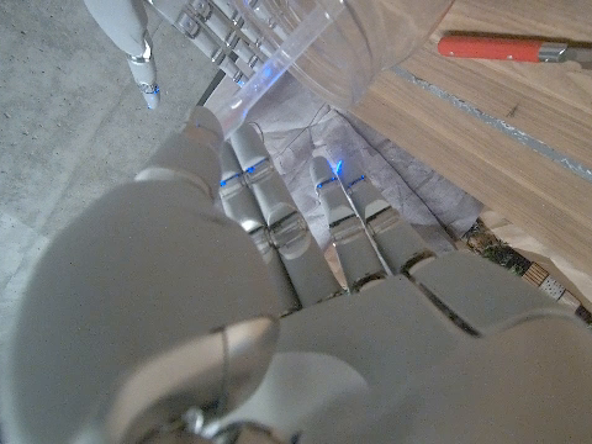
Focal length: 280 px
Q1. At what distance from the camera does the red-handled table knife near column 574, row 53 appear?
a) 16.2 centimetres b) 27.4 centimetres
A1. a

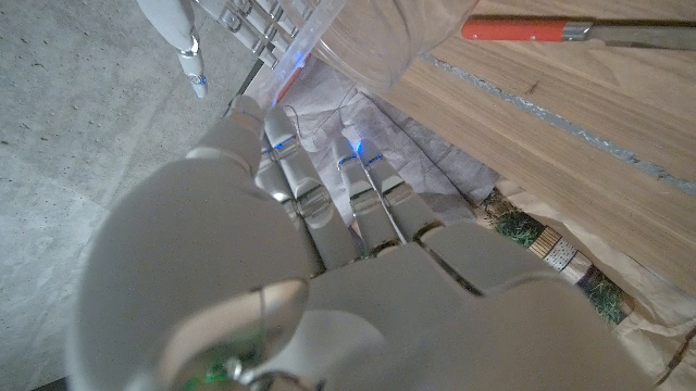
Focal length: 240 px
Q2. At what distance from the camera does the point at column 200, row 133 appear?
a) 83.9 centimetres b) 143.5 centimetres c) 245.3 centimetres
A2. a

